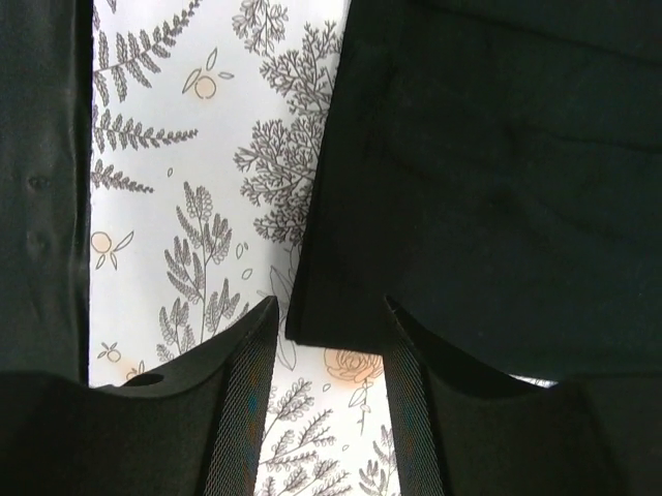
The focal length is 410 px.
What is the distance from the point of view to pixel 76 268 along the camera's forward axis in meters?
0.162

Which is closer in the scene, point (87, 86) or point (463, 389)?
point (463, 389)

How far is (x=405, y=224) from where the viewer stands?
16.2 centimetres

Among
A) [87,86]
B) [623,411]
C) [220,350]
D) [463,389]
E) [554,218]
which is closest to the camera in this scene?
[623,411]

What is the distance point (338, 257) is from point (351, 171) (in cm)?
3.5

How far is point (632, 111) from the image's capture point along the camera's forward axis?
149 mm

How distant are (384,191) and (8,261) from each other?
0.496ft

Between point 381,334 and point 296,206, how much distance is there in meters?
0.067

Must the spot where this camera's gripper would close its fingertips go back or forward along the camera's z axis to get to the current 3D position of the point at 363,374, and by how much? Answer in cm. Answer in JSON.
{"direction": "forward", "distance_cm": 3.7}

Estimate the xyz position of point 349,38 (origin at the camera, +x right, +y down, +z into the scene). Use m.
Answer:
(0.006, -0.074, 0.139)

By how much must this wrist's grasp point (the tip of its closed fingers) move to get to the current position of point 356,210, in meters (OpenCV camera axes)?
(0.011, -0.036, 0.010)

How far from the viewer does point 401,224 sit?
0.531ft

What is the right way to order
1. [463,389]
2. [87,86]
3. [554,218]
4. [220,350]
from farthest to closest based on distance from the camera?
1. [554,218]
2. [87,86]
3. [220,350]
4. [463,389]

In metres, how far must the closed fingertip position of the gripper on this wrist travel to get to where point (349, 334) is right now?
0.034

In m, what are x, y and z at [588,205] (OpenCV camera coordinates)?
(0.103, -0.019, 0.161)

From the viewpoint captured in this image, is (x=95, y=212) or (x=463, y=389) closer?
(x=463, y=389)

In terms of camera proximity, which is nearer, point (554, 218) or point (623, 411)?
point (623, 411)

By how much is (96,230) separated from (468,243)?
0.147 metres

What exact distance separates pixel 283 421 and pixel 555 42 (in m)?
0.191

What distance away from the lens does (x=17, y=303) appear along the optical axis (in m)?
0.166

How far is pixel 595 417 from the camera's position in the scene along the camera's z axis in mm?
33

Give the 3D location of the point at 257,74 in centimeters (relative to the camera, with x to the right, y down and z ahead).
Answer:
(-2.6, -6.2, 14.2)

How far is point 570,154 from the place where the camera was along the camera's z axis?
15.4 cm

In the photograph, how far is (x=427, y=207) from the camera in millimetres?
160

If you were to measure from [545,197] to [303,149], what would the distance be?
3.81 inches

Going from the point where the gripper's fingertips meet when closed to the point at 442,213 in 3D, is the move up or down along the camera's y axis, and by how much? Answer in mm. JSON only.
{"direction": "up", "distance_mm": 35}

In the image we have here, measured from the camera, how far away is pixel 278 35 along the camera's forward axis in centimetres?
13.8
